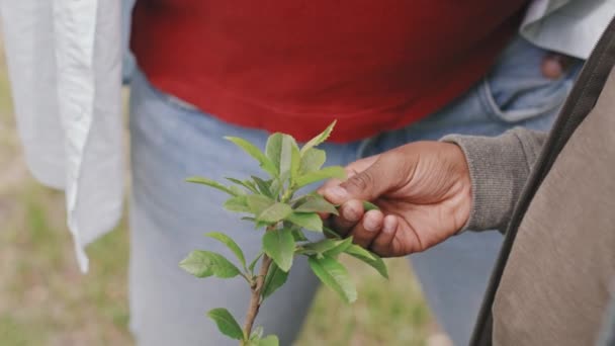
When the spot at pixel (601, 237) and the spot at pixel (471, 22) are compared by camera distance, the farther is the spot at pixel (471, 22).
The knit jacket cuff is at a depth of 1.2 m.
Seen from the camera, the spot at pixel (197, 0) lies at a depth of 1.3 m.
The z-distance from the camera to the spot at pixel (174, 106) is 1.3 m.
